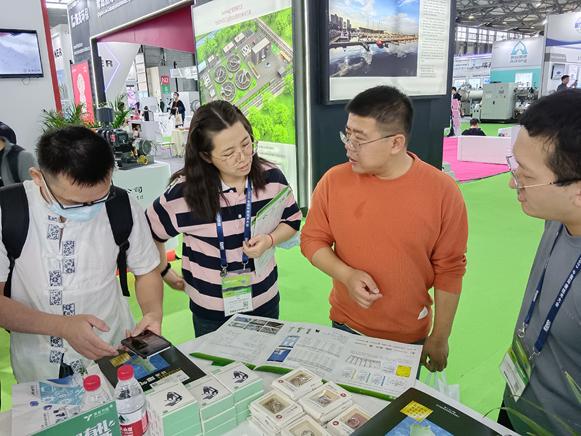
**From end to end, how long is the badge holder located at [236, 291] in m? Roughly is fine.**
around 0.1 meters

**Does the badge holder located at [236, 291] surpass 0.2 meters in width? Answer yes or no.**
no

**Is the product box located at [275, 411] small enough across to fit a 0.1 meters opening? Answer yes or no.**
yes

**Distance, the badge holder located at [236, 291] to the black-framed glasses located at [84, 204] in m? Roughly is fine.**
around 0.5 meters

